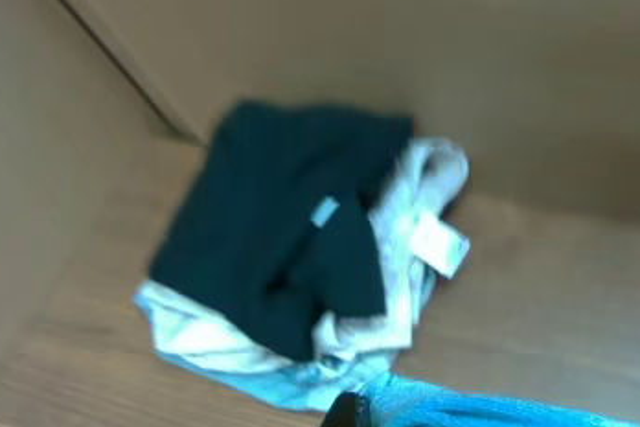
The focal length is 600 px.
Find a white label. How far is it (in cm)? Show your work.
Pixel: (440, 243)
Endpoints: (413, 228), (461, 260)
Apparent size = sqrt((461 - 413)^2 + (260 - 228)^2) = 58 px
True size ≈ 5.2 cm
Depth = focal length * true size / apparent size = 600 * 5.2 / 58 = 53.8 cm
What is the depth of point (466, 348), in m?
0.572
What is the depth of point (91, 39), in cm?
67.4
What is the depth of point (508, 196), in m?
0.642
